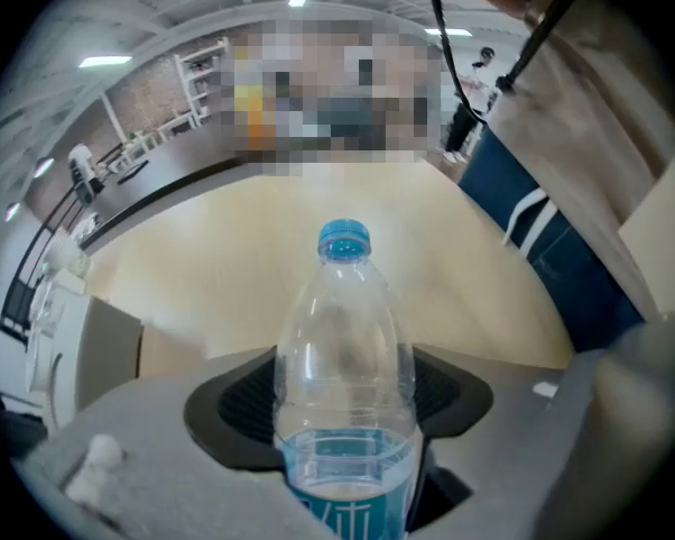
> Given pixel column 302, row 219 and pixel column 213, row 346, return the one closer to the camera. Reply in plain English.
Pixel column 213, row 346, I think.
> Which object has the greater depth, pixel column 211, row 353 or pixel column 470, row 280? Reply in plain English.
It's pixel column 470, row 280.
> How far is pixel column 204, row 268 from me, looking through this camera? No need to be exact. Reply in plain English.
168 mm, roughly.
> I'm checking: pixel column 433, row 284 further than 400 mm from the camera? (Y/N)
N
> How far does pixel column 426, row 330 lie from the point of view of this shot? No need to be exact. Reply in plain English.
I'd estimate 139 mm.
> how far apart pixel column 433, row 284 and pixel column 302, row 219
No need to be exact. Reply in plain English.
Just about 167 mm.
